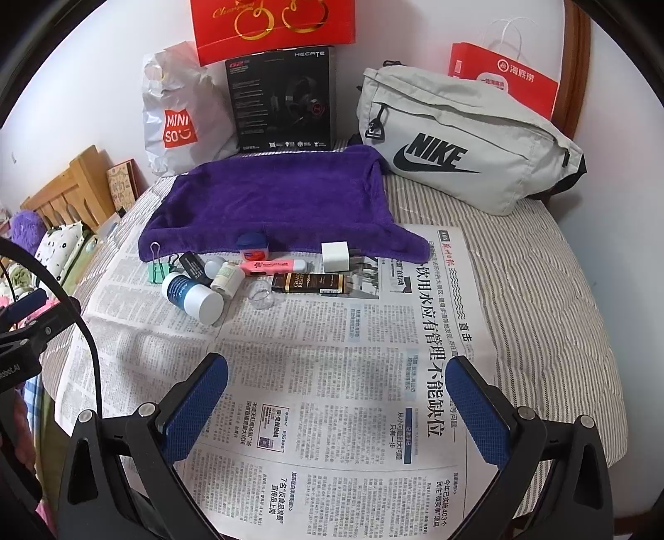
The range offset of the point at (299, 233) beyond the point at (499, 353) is 7 cm.
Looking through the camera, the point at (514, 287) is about 27 cm away.
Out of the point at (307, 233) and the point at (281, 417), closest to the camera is the point at (281, 417).
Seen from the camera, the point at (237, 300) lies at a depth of 26 cm.
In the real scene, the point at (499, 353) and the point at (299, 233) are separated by 26 cm, point to point.
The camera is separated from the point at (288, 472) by 16 cm.
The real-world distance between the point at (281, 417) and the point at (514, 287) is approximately 30 cm.
